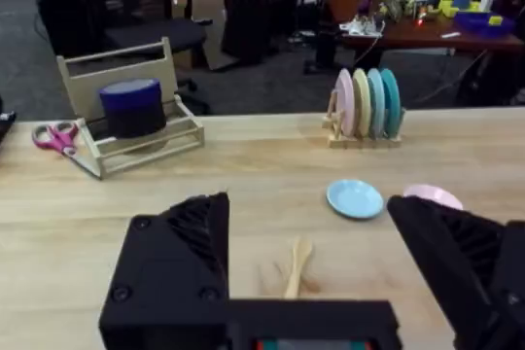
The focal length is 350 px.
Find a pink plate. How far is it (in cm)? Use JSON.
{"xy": [345, 105], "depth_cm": 57.8}
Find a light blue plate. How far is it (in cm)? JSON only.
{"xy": [354, 198], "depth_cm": 52.1}
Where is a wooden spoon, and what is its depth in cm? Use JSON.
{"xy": [302, 248], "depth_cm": 45.6}
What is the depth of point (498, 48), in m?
1.352
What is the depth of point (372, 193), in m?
0.523
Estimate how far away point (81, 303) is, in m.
0.398
